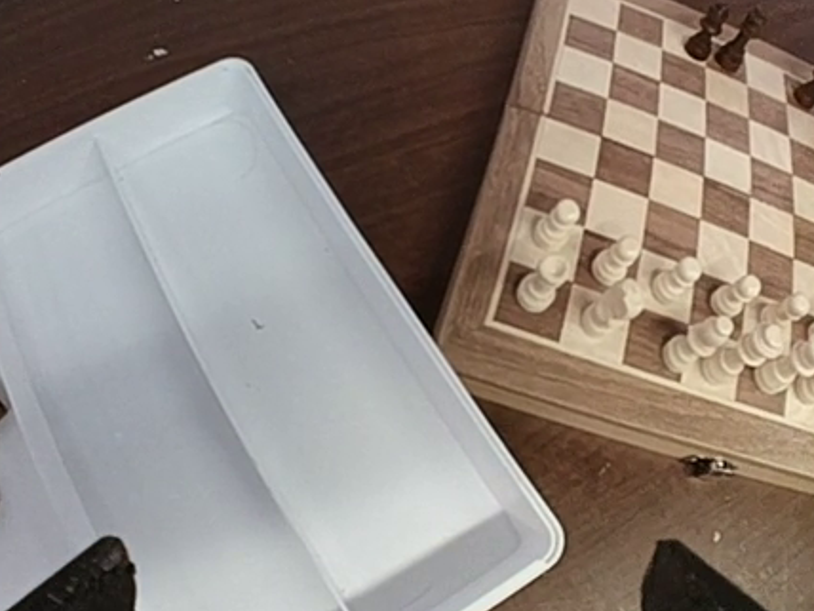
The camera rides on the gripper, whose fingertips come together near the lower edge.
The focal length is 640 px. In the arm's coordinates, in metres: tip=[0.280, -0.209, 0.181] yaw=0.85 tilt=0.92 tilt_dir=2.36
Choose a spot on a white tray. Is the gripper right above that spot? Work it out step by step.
White tray: pixel (234, 402)
Going straight down, the gripper lands at: (356, 572)
Gap right in the picture: about -0.054 m
Gap up in the picture: about 0.071 m
Picture right, in the arm's axes = (cos(yaw), sin(yaw)) = (cos(0.85), sin(0.85)) = (0.660, 0.751)
Picture up, in the arm's axes = (-sin(yaw), cos(yaw)) = (-0.751, 0.660)
Move = gap right * picture right + gap up * picture up = -0.054 * (0.660, 0.751) + 0.071 * (-0.751, 0.660) = (-0.089, 0.006) m
Target = tip + move = (0.280, -0.209) + (-0.089, 0.006) = (0.191, -0.203) m
Length of the move = sqrt((-0.089)^2 + 0.006^2) = 0.089 m
Lined up (within 0.02 m)? 0.089 >= 0.02, so no
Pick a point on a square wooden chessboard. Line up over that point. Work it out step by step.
Square wooden chessboard: pixel (698, 160)
Going straight down, the gripper lands at: (356, 572)
Gap right in the picture: about 0.178 m
Gap up in the picture: about 0.199 m
Picture right, in the arm's axes = (cos(yaw), sin(yaw)) = (cos(0.85), sin(0.85)) = (0.660, 0.751)
Picture up, in the arm's axes = (-sin(yaw), cos(yaw)) = (-0.751, 0.660)
Move = gap right * picture right + gap up * picture up = 0.178 * (0.660, 0.751) + 0.199 * (-0.751, 0.660) = (-0.032, 0.265) m
Target = tip + move = (0.280, -0.209) + (-0.032, 0.265) = (0.248, 0.056) m
Length of the move = sqrt((-0.032)^2 + 0.265^2) = 0.267 m
Already lined up (within 0.02 m)? 0.267 >= 0.02, so no
